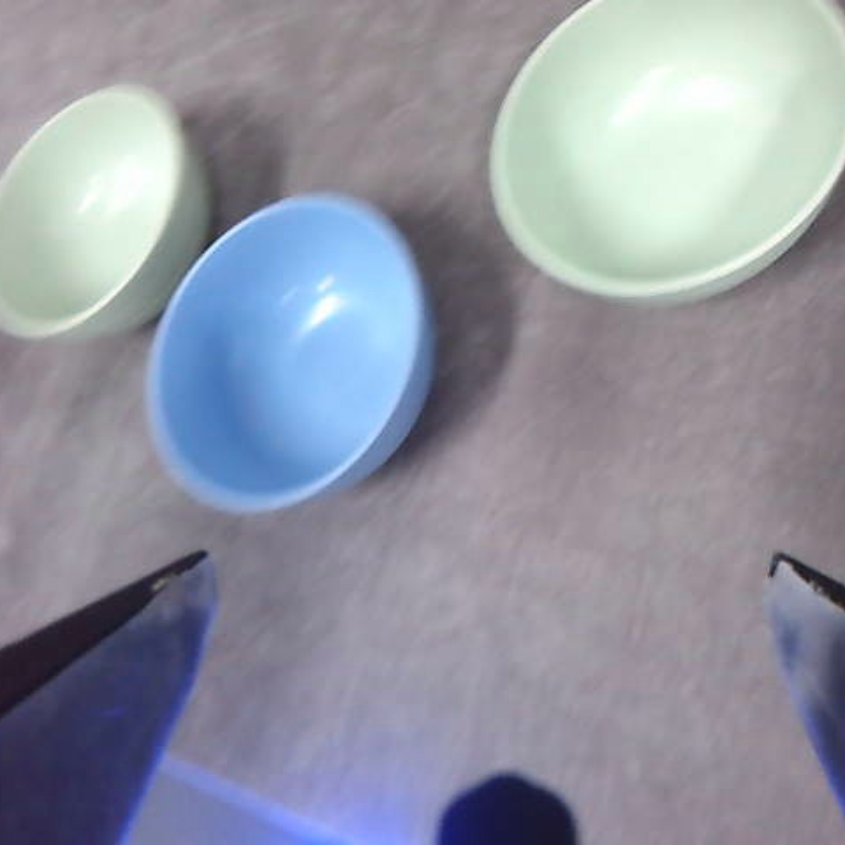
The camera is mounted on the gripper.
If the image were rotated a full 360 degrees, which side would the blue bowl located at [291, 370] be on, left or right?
left
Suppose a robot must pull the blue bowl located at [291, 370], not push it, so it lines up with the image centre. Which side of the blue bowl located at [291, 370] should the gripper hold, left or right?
right
